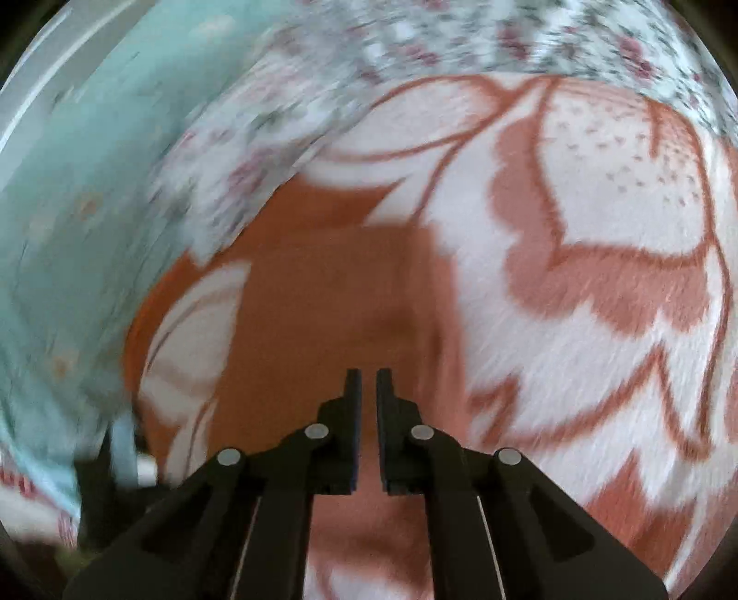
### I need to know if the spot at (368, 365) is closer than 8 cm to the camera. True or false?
false

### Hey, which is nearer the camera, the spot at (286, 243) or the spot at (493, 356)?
the spot at (493, 356)

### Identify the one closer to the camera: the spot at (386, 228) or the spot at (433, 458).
the spot at (433, 458)

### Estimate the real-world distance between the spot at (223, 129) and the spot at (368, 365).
46 cm

